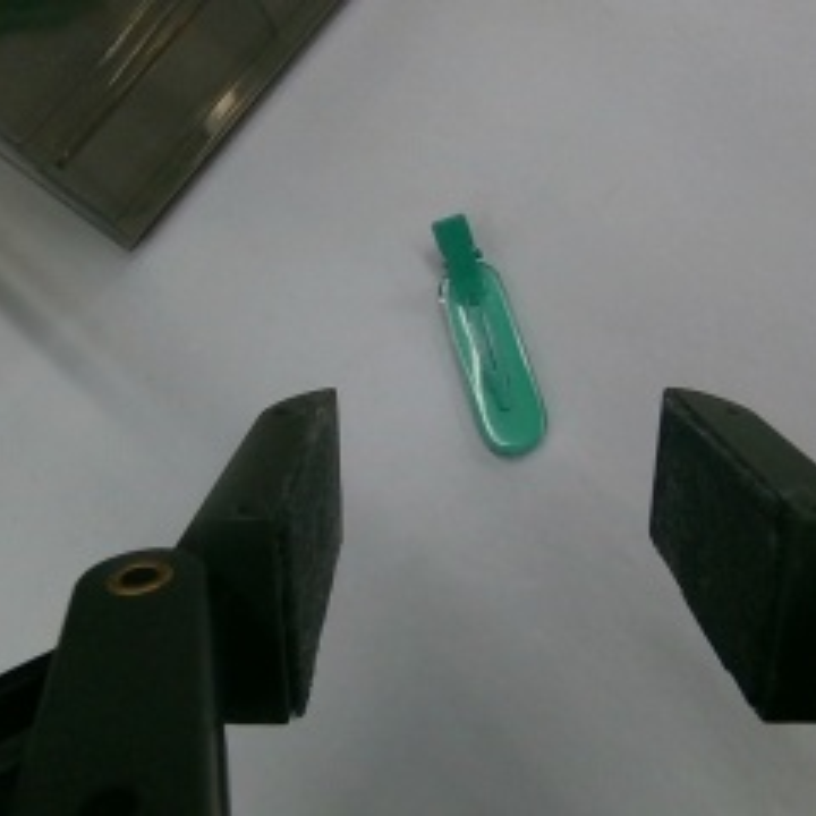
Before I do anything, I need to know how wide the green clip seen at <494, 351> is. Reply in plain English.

The width of the green clip seen at <494, 351> is 14mm.

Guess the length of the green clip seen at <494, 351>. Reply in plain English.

Judging from the image, the green clip seen at <494, 351> is about 54mm long.

